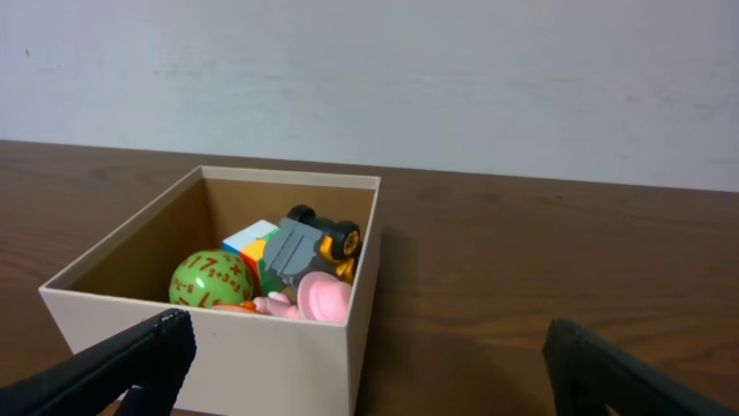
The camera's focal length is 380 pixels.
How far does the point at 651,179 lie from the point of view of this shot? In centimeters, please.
55.5 centimeters, roughly.
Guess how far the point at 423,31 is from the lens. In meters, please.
Estimated at 0.511 meters.
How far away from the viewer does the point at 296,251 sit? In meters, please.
About 0.288 meters from the camera.
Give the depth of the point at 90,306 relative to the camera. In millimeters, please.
It's about 211 millimeters away.
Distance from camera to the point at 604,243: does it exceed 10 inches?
yes
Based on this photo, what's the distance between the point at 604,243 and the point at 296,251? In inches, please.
Approximately 14.3 inches.
